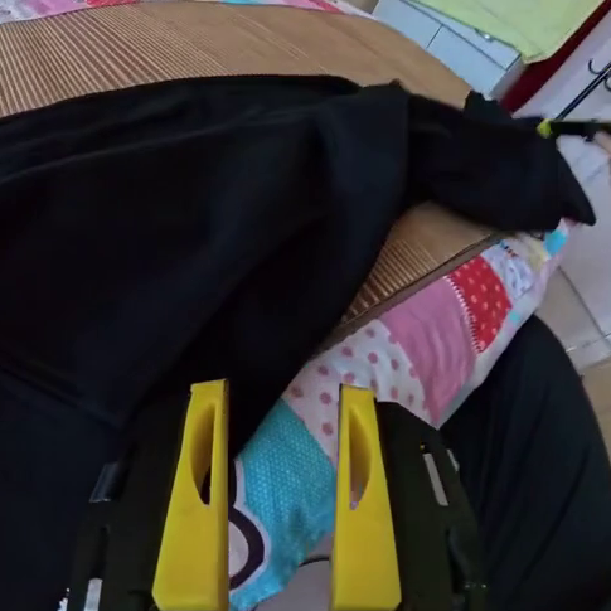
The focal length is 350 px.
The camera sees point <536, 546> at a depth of 27.5cm.
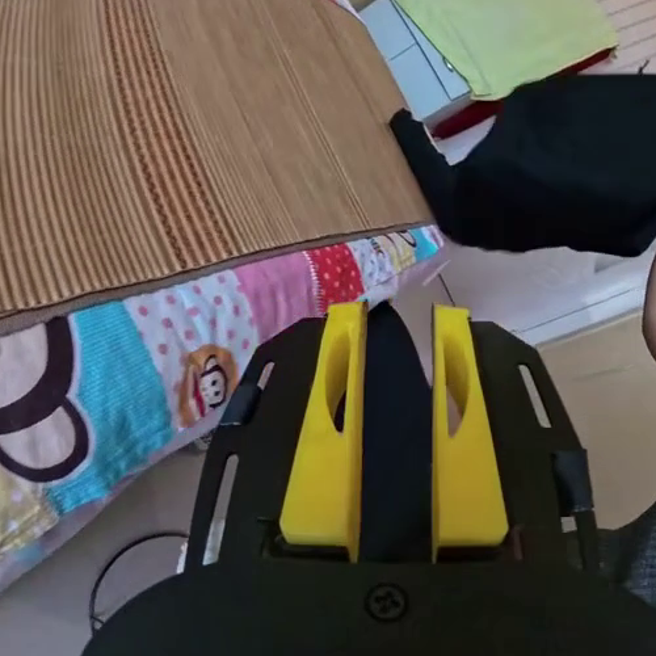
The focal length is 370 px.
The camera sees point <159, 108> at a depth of 36.5cm.
